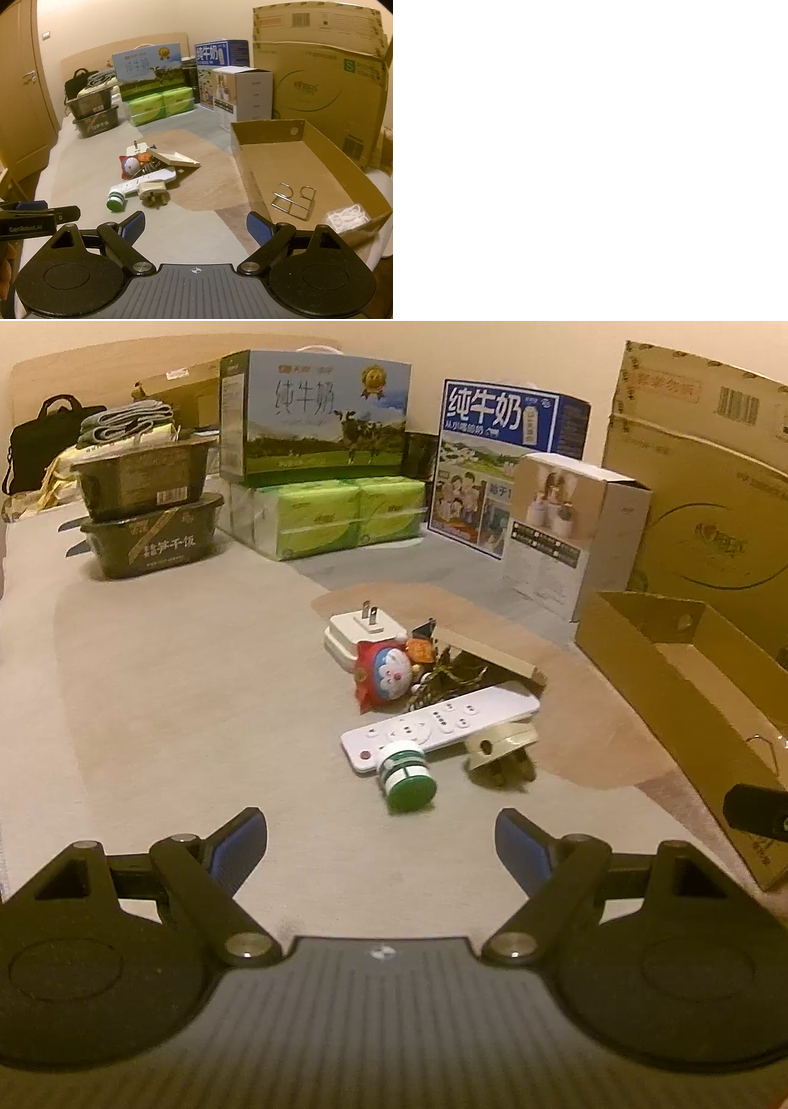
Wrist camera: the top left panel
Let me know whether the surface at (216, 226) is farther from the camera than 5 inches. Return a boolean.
True
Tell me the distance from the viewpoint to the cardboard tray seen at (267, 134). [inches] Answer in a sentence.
The cardboard tray seen at (267, 134) appears at a camera distance of 17.2 inches.
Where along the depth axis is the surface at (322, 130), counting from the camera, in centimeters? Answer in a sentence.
The depth of the surface at (322, 130) is 37.5 centimeters.
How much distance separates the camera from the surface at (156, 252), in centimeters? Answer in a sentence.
Looking through the camera, the surface at (156, 252) is about 24.0 centimeters away.
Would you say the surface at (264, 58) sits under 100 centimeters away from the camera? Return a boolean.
True
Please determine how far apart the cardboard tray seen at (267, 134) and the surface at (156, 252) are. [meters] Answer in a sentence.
The cardboard tray seen at (267, 134) and the surface at (156, 252) are 0.375 meters apart.
